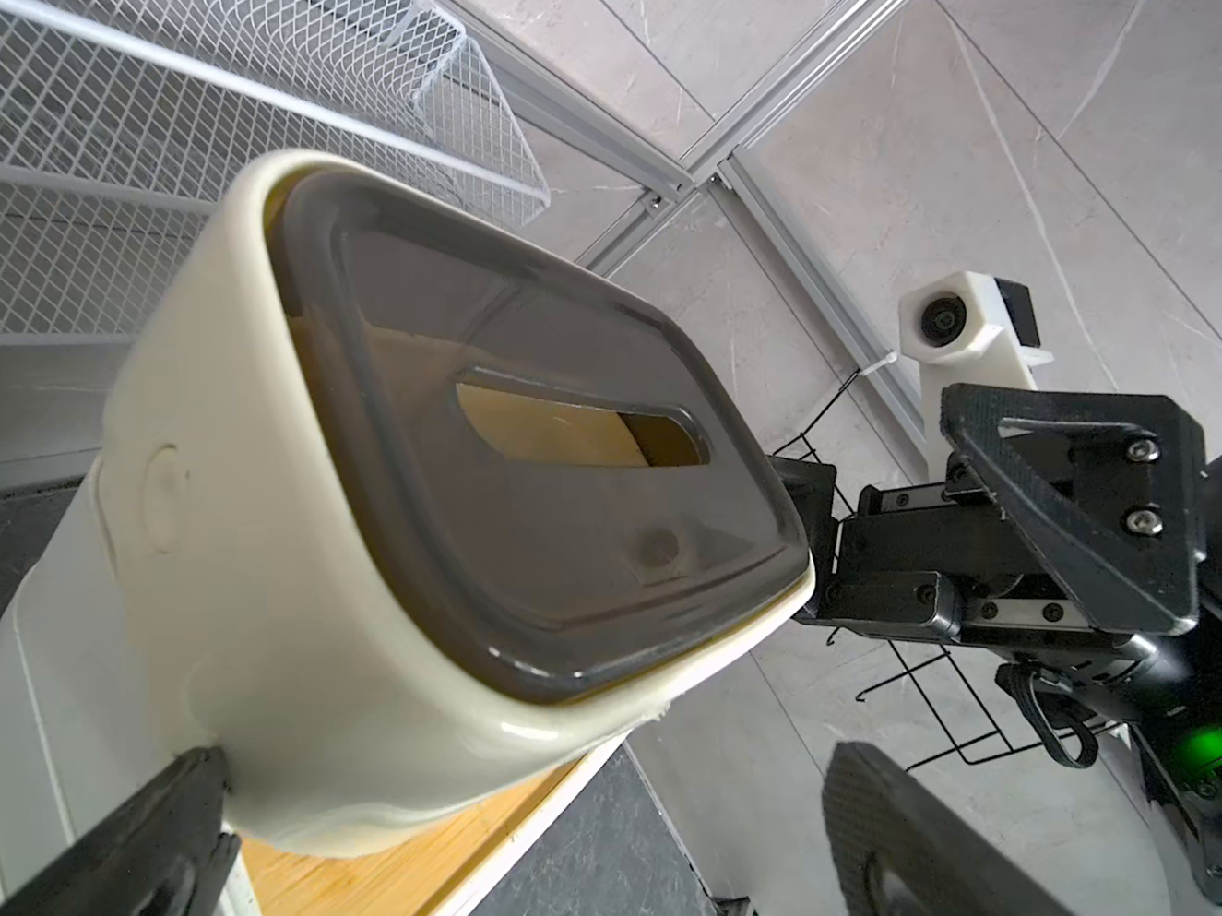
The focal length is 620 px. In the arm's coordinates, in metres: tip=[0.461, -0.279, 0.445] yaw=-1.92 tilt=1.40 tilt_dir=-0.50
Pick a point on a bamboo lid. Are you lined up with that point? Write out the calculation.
Bamboo lid: pixel (376, 886)
Going straight down, the gripper lands at: (348, 883)
Error right in the picture ≈ 0.007 m
Error up in the picture ≈ 0.001 m
Picture right, in the arm's axes = (cos(yaw), sin(yaw)) = (cos(-1.92), sin(-1.92)) = (-0.342, -0.940)
Picture up, in the arm's axes = (-sin(yaw), cos(yaw)) = (0.940, -0.342)
Move = error right * picture right + error up * picture up = 0.007 * (-0.342, -0.940) + 0.001 * (0.940, -0.342) = (-0.001, -0.007) m
Target = tip + move = (0.461, -0.279) + (-0.001, -0.007) = (0.460, -0.286) m
Length of the move = sqrt((-0.001)^2 + (-0.007)^2) = 0.007 m
Lined up (within 0.02 m)? 0.007 < 0.02, so yes
